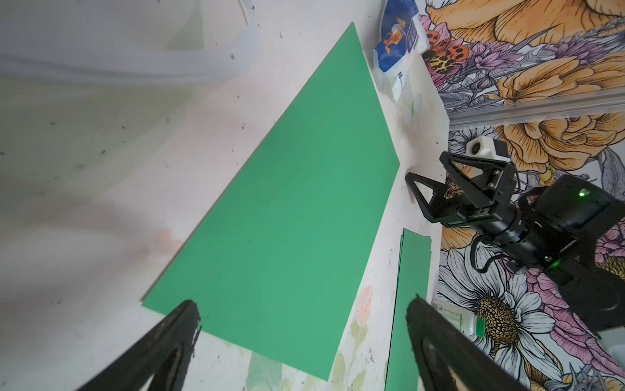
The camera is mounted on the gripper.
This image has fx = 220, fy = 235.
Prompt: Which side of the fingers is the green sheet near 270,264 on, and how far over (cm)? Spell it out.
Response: left: three centimetres

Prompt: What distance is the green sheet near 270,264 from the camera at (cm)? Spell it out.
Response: seventeen centimetres

